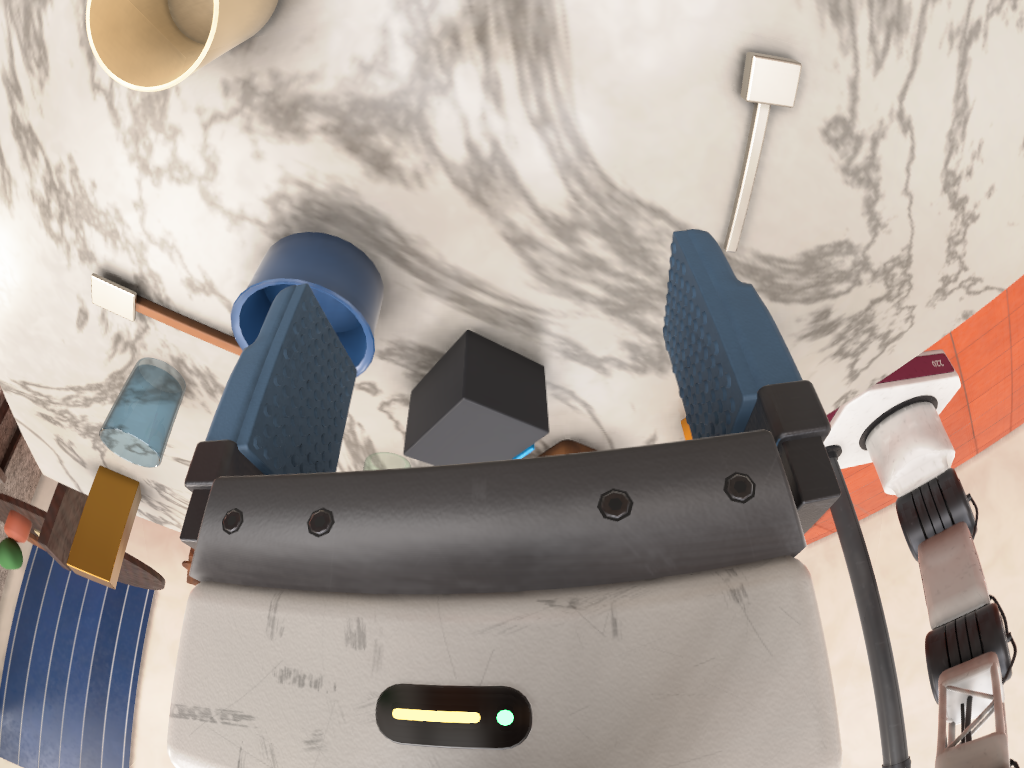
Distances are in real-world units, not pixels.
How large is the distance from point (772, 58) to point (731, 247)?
5.57 inches

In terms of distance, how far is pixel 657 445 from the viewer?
0.220 feet

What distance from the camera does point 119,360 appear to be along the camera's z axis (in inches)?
15.53

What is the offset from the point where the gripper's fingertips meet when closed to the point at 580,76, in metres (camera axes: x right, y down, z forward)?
(0.043, -0.148, 0.098)

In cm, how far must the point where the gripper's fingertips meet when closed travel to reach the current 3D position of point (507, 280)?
22.2

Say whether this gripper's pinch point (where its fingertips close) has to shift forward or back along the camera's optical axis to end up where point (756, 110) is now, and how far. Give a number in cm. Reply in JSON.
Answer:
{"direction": "forward", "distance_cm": 10.1}

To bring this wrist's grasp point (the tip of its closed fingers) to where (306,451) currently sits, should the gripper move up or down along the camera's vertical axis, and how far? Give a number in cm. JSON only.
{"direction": "down", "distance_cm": 3.8}

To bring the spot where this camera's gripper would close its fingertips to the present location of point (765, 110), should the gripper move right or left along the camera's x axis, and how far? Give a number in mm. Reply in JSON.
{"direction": "right", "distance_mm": 156}

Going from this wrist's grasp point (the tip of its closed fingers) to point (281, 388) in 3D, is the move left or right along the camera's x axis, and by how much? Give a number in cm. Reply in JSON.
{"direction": "left", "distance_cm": 4.9}

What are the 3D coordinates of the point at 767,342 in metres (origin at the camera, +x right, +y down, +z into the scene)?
(0.049, -0.008, 0.083)

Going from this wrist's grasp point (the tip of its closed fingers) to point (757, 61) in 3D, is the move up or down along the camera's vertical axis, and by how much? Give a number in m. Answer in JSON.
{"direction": "up", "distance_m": 0.156}

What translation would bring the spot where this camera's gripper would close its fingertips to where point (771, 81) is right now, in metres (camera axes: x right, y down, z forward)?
(0.152, -0.150, 0.078)

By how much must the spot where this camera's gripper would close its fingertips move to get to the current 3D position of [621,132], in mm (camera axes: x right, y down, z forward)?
(70, -128, 124)

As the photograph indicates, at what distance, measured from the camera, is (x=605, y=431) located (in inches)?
19.88

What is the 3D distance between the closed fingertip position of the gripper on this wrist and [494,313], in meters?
0.243

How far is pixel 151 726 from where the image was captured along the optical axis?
82.08 inches

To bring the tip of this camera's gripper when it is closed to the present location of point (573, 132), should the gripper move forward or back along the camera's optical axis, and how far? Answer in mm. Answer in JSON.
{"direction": "forward", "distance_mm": 125}

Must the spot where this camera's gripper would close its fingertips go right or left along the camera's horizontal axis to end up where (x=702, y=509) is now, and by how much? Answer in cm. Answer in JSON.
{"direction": "right", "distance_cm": 3.0}
